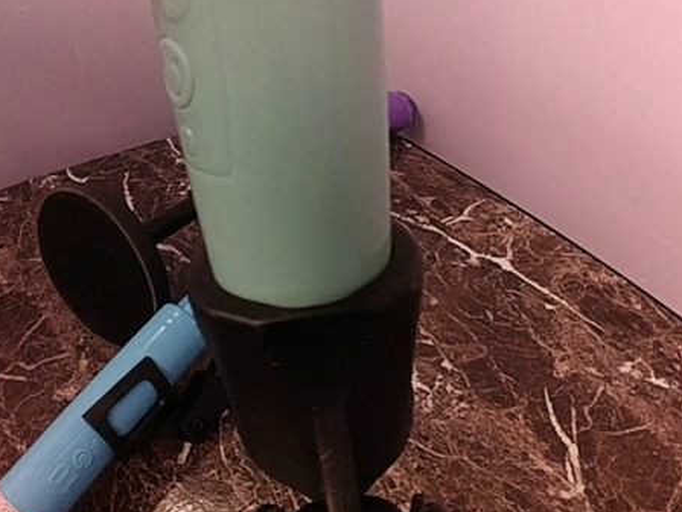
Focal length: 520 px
camera proximity the point at (34, 288) vs the point at (583, 127) - the point at (34, 288)
the point at (267, 384) z distance from camera - 0.08m
depth reading for the point at (19, 270) - 0.36m
